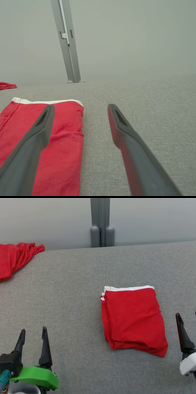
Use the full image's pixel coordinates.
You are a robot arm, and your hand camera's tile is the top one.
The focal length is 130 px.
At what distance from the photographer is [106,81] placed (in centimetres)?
44.2

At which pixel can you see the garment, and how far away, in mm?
(11,141), 184 mm

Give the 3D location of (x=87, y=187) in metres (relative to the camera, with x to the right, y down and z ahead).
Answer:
(-0.013, 0.119, 0.177)

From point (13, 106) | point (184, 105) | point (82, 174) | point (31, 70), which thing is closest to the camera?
point (82, 174)

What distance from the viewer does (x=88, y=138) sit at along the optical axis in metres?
0.24

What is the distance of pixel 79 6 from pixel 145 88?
467 millimetres

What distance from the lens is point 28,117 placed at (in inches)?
8.88

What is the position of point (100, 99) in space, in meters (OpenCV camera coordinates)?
(0.006, 0.004, 0.344)

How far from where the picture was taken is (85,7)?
1.891 feet

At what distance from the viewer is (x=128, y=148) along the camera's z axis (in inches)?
2.92

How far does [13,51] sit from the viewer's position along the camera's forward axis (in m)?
0.67

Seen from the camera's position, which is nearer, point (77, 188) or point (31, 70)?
point (77, 188)

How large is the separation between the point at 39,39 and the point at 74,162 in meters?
0.67

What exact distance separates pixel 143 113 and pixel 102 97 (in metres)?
0.10

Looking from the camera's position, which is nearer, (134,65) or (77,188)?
(77,188)

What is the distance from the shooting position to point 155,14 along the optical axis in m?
0.60

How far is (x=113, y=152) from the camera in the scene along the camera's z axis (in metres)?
0.22

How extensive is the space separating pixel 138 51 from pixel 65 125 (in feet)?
1.96
